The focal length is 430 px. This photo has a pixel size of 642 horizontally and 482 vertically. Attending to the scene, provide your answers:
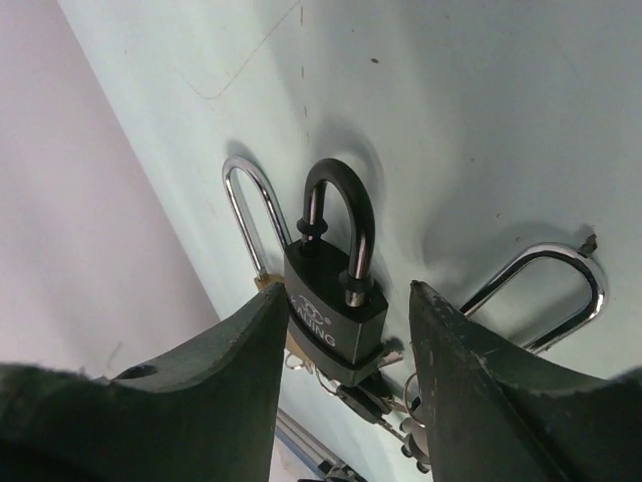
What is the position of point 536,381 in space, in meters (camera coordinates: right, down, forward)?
(0.034, 0.022, 0.066)

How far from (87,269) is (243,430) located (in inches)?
18.94

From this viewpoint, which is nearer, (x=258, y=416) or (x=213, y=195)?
(x=258, y=416)

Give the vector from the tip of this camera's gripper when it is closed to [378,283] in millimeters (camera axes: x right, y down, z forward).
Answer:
(15, 0, 32)

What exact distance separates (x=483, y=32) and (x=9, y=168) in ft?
1.678

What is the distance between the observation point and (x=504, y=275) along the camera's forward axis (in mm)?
120

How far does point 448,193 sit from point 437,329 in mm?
44

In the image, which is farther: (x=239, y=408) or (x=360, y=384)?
(x=360, y=384)

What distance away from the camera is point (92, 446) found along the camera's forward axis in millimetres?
44

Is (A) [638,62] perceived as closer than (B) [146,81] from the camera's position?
Yes

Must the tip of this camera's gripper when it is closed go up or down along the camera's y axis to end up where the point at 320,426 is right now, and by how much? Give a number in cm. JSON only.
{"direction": "down", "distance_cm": 14.2}

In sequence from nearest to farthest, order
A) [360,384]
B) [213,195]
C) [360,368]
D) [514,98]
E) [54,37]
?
[514,98] < [360,368] < [360,384] < [213,195] < [54,37]

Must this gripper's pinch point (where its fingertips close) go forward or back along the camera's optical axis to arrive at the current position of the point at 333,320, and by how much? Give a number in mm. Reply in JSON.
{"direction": "forward", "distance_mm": 30}

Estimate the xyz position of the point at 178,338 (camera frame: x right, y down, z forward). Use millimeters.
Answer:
(-178, 123, 554)

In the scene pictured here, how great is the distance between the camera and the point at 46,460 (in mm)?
38

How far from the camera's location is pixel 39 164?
1.555 ft

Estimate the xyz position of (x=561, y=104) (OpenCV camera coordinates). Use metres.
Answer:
(0.051, -0.029, 0.087)

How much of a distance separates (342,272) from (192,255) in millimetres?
318

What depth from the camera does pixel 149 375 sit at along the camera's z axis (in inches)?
2.86

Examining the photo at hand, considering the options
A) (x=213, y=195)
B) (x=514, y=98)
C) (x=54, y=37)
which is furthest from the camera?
(x=54, y=37)

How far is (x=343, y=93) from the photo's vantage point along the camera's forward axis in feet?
0.471

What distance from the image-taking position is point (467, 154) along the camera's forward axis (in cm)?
11.3

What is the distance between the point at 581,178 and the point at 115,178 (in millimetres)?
514

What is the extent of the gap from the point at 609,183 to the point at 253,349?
3.30 inches

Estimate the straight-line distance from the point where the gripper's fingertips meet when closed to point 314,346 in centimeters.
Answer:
6.0

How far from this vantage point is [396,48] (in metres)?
0.117

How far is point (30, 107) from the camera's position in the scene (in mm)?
468
